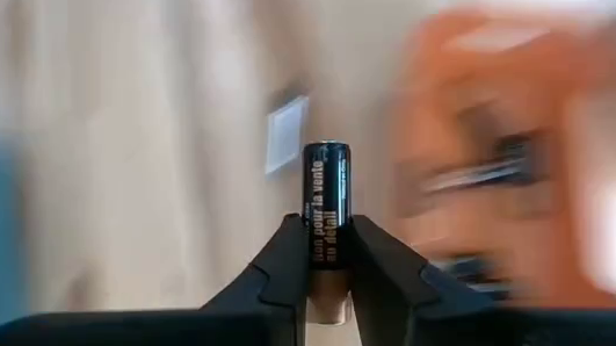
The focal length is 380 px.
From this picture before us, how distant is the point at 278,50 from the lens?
0.782ft

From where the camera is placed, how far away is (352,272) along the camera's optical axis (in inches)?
3.70

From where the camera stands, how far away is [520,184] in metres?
0.215

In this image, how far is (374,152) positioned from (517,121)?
0.279ft

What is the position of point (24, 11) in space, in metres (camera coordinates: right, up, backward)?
(-0.181, 0.103, -0.231)

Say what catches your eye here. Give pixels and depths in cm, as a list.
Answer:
- dark battery [325,204]: 9.7 cm

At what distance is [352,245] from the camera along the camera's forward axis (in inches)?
3.68

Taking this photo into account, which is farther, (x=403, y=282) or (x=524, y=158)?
(x=524, y=158)

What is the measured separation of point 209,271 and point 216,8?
16.5cm

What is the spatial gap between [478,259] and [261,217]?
12.1 cm

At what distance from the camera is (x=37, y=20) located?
230 mm

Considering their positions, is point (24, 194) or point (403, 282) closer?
point (403, 282)

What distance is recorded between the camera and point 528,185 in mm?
212

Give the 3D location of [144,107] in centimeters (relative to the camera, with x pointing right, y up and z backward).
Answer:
(-9.8, 3.9, -22.1)

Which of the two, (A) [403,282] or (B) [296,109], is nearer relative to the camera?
(A) [403,282]

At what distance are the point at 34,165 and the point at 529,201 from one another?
10.91 inches

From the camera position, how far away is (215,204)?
0.692 ft

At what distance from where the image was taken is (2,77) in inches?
8.59
